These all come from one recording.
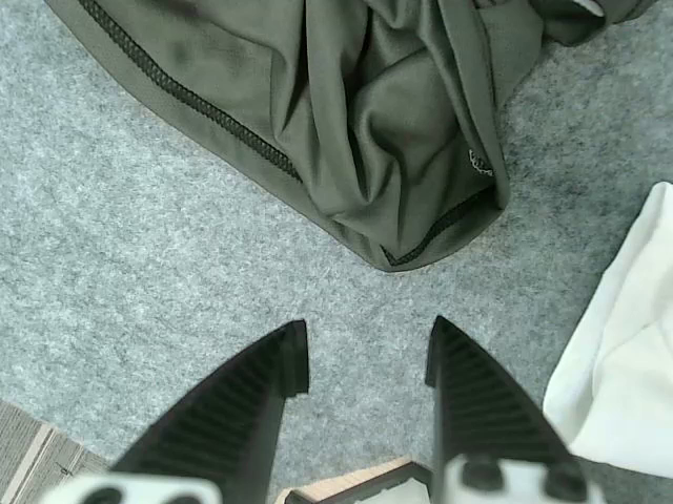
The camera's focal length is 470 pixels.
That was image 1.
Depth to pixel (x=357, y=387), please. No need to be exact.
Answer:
around 9 inches
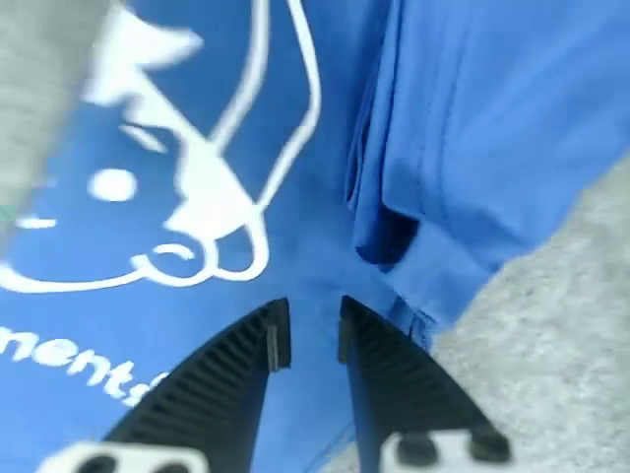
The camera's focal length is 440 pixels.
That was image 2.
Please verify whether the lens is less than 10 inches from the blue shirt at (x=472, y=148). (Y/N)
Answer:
Y
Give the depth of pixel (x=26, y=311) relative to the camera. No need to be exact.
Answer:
around 7 inches
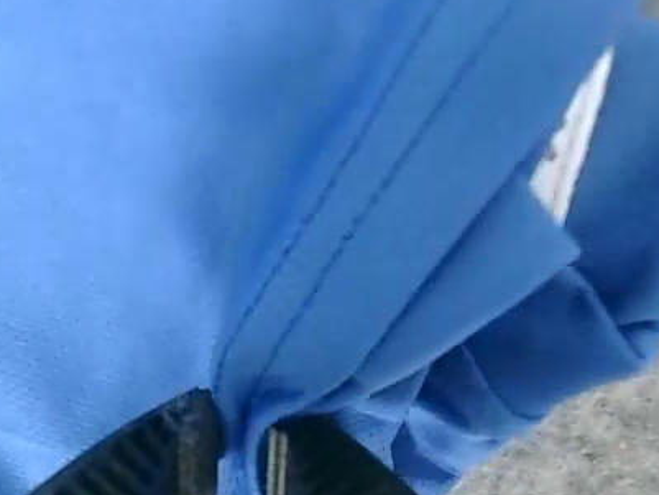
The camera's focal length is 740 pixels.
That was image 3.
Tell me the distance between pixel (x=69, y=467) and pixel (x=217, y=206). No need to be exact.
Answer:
around 2 inches
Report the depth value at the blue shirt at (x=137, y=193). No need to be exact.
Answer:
around 5 inches
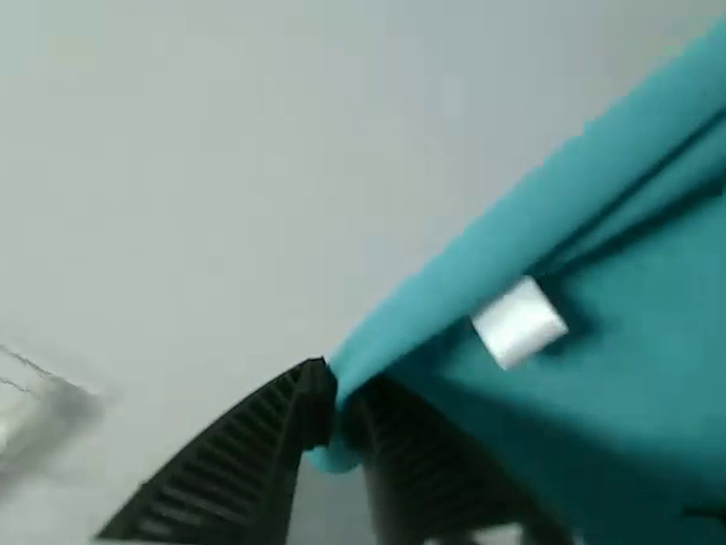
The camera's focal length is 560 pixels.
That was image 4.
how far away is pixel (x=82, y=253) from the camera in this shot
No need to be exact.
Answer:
around 17 inches
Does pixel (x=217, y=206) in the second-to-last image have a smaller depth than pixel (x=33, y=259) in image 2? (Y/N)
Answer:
Y
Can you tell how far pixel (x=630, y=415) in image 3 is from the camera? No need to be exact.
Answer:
around 6 inches
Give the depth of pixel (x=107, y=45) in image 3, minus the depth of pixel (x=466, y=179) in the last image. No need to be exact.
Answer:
-13 inches
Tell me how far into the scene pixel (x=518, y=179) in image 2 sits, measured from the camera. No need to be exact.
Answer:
around 6 inches
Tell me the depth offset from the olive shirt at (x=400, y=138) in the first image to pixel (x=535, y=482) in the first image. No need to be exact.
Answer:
around -4 inches
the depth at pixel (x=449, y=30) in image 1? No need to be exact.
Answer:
around 6 inches
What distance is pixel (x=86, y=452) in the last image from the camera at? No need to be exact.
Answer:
around 20 inches
